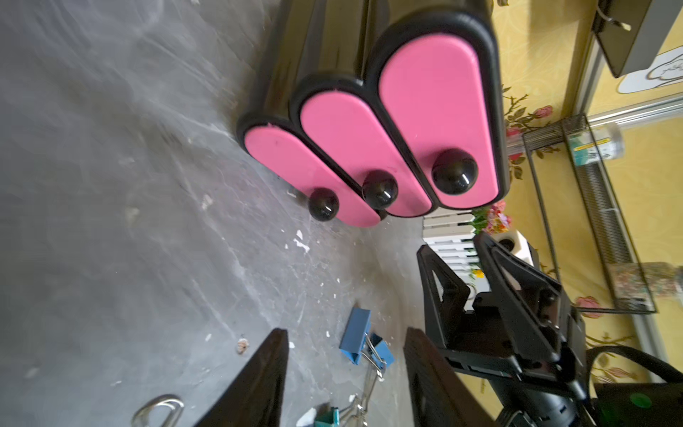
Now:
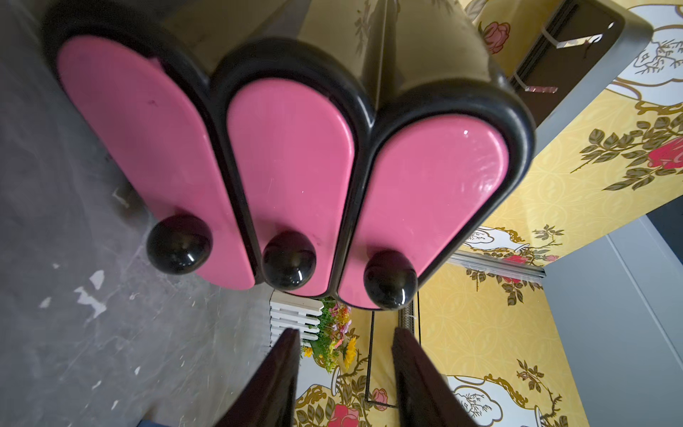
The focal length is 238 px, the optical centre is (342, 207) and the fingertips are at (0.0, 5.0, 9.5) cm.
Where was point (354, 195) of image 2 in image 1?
[391, 130]
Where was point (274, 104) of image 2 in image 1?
[317, 111]
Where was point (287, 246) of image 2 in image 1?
[374, 181]
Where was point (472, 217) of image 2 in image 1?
[485, 93]
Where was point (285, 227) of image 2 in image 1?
[369, 171]
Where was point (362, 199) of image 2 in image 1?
[396, 129]
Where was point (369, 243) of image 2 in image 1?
[426, 154]
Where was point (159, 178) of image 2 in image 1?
[300, 177]
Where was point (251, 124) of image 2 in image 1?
[315, 127]
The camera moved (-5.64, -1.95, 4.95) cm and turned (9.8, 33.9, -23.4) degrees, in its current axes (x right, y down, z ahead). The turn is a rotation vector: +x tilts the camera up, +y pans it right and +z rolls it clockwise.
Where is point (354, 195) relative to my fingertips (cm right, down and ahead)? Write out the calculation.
Same point in image 1: (391, 130)
Lens distortion: small
Corrected for the turn = (391, 130) rotated by (-9.8, -33.9, 23.4) degrees = (268, 168)
Disparity in x = 268 - 354 = -86 px
Pixels from centre = 268 - 342 = -74 px
Depth = (focal length * move right - pixels from centre * move ahead) / disparity = (238 * (-5.64) - (-74) * 4.95) / (-86) = (-1342.32 - (-366.3)) / (-86) = -976.02 / (-86) = 11.3 cm
Right of the camera = (x - centre x) * depth / focal length = (354 - 342) * 11.3 / 238 = 0.6 cm
Down from the camera = (y - centre y) * depth / focal length = (195 - 207) * 11.3 / 238 = -0.6 cm
Offset = (right, down, depth) - fingertips = (0.6, -0.6, 11.3) - (0.0, 5.0, 9.5) = (0.6, -5.6, 1.8) cm
Is that point where the fingertips would close? no
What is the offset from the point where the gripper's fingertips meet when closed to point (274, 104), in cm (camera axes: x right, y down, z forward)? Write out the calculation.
Same point in image 1: (317, 111)
Lens distortion: small, but non-square pixels can throw off triangulation
Depth ≈ 7.8 cm
Right of the camera ≈ -2.2 cm
Down from the camera ≈ -3.1 cm
Offset = (right, down, depth) - fingertips = (-2.2, -3.1, 7.8) - (0.0, 5.0, 9.5) = (-2.2, -8.1, -1.7) cm
Is that point where the fingertips would close? no
